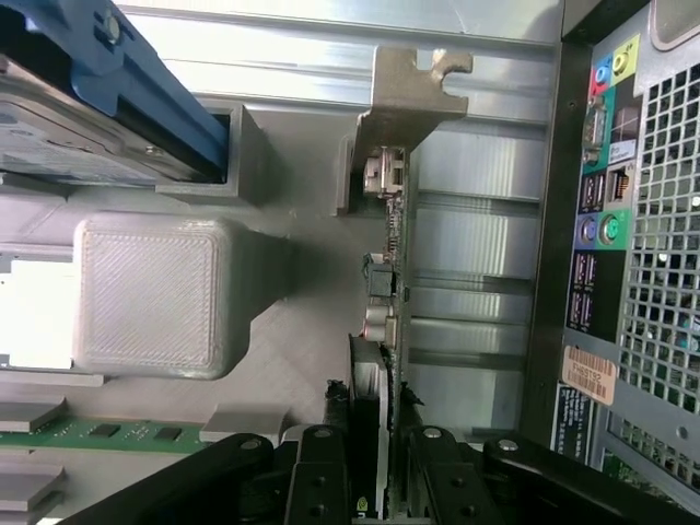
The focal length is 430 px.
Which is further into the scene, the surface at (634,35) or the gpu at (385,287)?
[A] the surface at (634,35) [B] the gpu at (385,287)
A
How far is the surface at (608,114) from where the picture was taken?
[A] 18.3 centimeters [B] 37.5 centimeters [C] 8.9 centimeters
A
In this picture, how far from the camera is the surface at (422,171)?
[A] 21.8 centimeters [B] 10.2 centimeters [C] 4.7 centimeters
A
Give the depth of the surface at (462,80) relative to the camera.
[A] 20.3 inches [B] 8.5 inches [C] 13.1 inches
B
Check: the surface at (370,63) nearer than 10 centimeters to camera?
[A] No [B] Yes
A
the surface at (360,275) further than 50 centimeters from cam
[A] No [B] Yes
A
